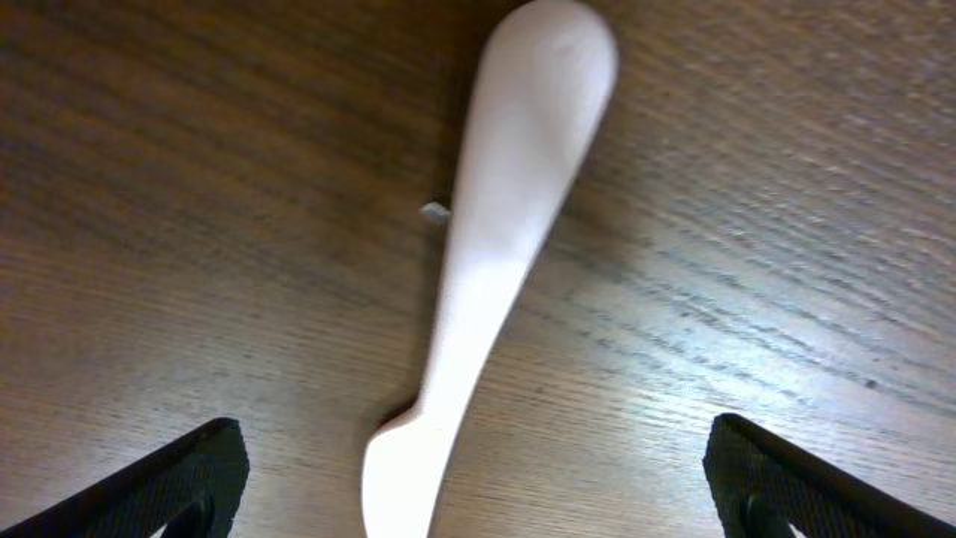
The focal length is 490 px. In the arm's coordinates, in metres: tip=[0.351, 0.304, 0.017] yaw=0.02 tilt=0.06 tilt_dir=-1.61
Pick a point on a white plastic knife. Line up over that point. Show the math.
White plastic knife: pixel (548, 60)
Going straight down, the gripper lands at: (476, 363)
Gap right in the image ≈ 0.011 m
Gap up in the image ≈ 0.067 m
Image right, in the arm's axes = (cos(yaw), sin(yaw)) = (cos(0.02), sin(0.02)) = (1.000, 0.020)
Image up, in the arm's axes = (-sin(yaw), cos(yaw)) = (-0.020, 1.000)
Move = gap right · image right + gap up · image up = 0.011 · (1.000, 0.020) + 0.067 · (-0.020, 1.000) = (0.010, 0.067) m
Goal = tip + move = (0.351, 0.304) + (0.010, 0.067) = (0.361, 0.371) m
Distance to move = √(0.010² + 0.067²) = 0.068 m
Lined up before the move (within 0.02 m)? 0.068 ≥ 0.02, so no
